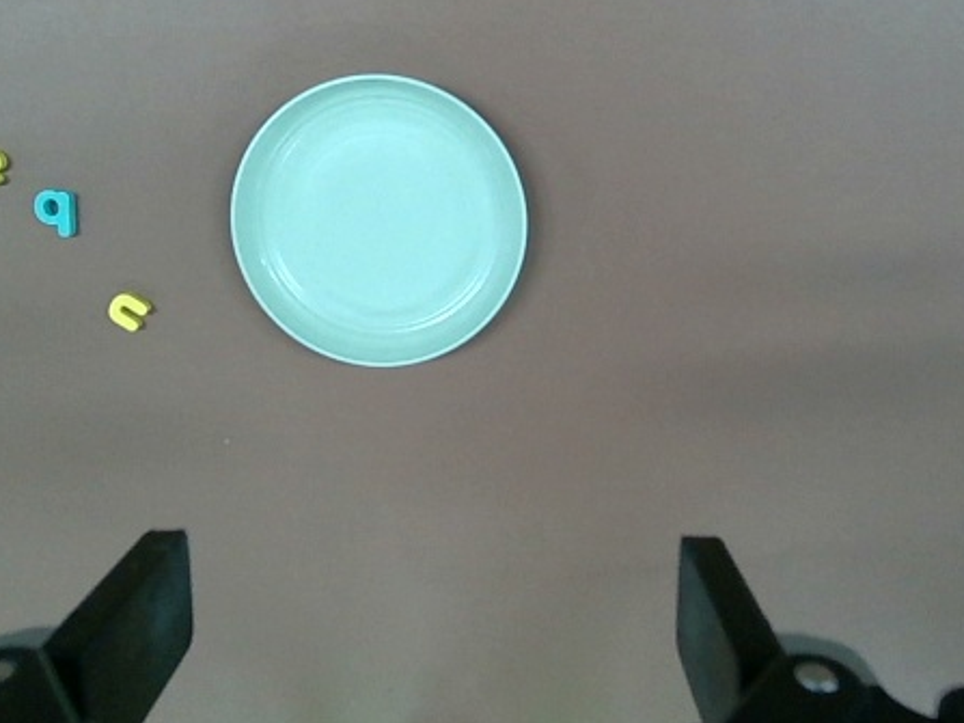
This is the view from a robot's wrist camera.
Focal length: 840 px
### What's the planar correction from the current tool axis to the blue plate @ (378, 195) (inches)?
It's 3 inches to the left and 2 inches up in the gripper's frame.

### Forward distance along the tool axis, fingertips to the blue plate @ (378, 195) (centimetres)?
Estimated 42 centimetres.

